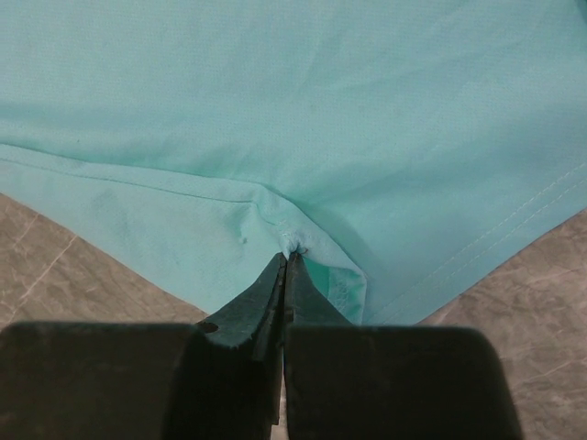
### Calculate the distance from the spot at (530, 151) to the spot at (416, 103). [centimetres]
About 5.4 cm

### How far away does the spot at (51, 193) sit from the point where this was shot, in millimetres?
About 183 mm

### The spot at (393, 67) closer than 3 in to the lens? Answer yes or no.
No

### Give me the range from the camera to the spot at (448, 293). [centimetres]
About 17.4 cm

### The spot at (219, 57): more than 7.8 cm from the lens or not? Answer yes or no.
Yes

